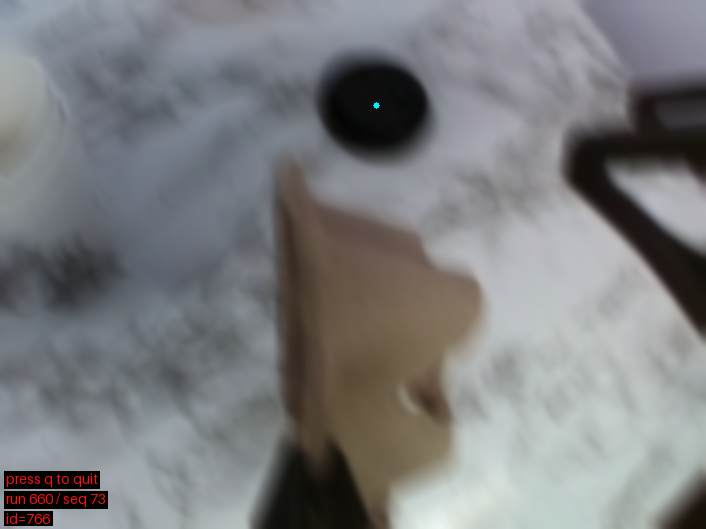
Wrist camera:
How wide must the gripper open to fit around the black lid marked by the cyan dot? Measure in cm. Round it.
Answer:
I'd say 9 cm.
